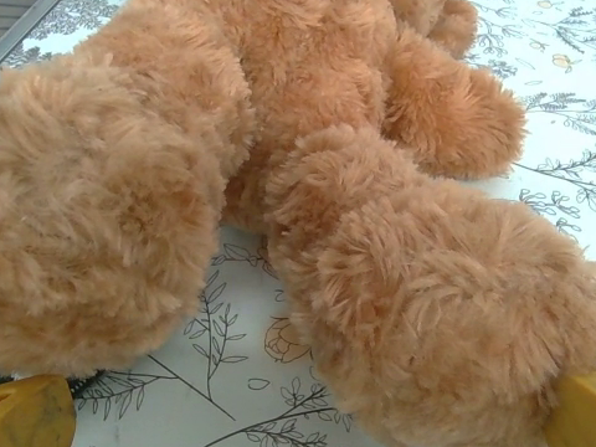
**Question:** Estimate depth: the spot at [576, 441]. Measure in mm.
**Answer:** ~84 millimeters

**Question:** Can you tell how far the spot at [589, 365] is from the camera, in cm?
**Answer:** ~8.9 centimeters

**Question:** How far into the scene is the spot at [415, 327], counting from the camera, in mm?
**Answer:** ~95 millimeters

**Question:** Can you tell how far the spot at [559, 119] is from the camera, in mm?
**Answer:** ~250 millimeters

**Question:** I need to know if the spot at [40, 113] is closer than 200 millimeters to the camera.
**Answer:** yes

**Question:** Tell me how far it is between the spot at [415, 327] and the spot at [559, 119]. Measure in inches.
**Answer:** ~8.1 inches

